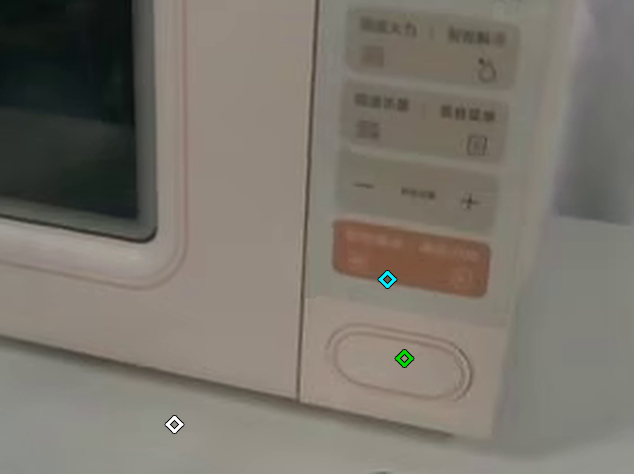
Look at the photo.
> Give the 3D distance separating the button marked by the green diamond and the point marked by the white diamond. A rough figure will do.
10 centimetres.
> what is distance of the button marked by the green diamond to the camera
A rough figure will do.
34 centimetres.
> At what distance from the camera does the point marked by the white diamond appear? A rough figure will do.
37 centimetres.
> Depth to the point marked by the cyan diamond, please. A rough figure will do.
33 centimetres.
